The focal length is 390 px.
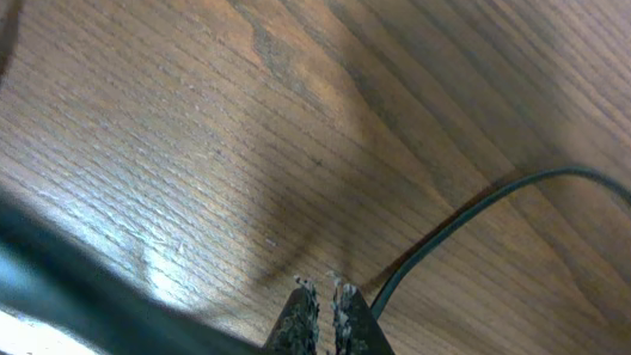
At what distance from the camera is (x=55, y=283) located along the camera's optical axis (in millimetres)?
134

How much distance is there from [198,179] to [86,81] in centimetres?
5.2

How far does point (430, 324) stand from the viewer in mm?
168

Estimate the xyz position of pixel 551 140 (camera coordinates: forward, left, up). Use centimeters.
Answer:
(18.4, -11.3, 1.8)

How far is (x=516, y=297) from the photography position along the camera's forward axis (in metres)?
0.178

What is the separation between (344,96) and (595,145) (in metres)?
0.132

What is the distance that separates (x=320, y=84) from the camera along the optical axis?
15.8cm

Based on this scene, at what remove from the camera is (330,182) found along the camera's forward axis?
15.8 centimetres

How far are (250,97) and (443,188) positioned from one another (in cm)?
9.1

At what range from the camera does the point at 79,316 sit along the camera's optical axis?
0.136m

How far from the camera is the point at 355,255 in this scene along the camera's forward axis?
0.160 m

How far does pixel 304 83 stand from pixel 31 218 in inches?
4.29

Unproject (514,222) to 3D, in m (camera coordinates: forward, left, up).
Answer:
(0.178, -0.093, -0.021)

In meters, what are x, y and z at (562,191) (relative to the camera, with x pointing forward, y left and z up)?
(0.185, -0.120, -0.007)

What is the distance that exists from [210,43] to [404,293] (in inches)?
5.05

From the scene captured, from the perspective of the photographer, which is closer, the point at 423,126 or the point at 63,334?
the point at 63,334

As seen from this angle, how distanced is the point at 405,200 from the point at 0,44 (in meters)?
0.158

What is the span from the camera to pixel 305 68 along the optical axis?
15.6cm

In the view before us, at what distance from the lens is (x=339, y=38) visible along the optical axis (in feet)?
0.525

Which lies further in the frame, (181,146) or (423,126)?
(423,126)
